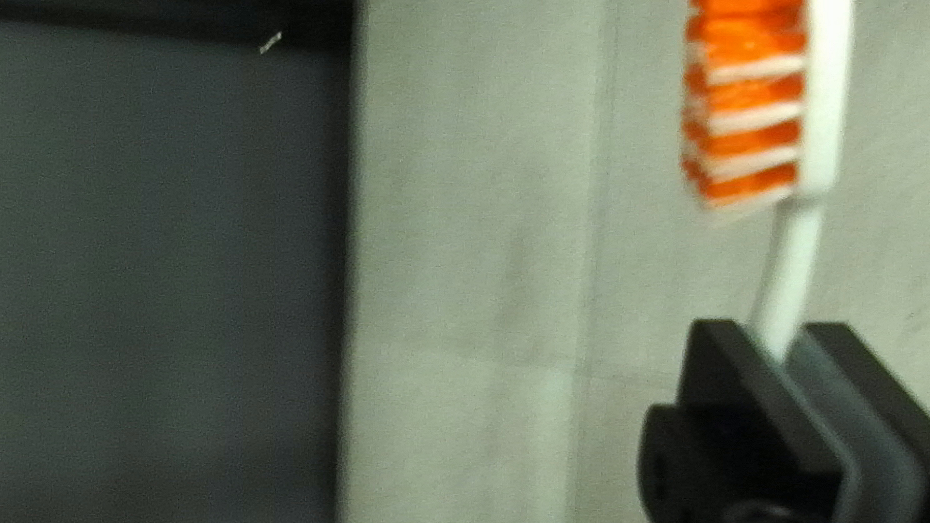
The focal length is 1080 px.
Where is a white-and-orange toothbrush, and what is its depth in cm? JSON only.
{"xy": [768, 32], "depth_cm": 12.0}
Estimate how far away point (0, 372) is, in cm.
54.8
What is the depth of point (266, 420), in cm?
65.2
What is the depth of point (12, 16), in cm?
55.4
